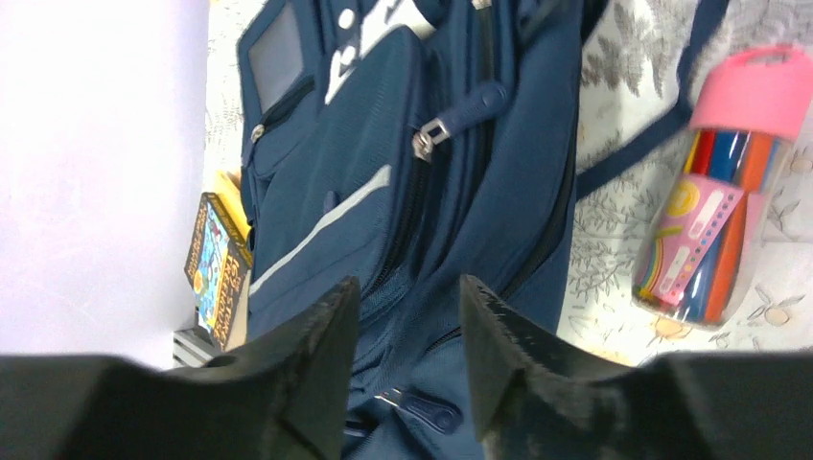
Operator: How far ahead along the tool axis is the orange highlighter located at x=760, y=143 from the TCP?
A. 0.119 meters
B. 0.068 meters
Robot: B
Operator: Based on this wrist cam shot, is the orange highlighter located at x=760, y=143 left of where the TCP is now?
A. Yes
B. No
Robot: B
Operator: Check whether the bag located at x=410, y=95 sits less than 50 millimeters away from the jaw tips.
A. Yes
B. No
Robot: B
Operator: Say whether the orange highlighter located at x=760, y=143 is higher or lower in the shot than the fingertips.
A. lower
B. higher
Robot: B
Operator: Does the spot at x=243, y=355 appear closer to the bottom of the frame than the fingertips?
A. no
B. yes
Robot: B
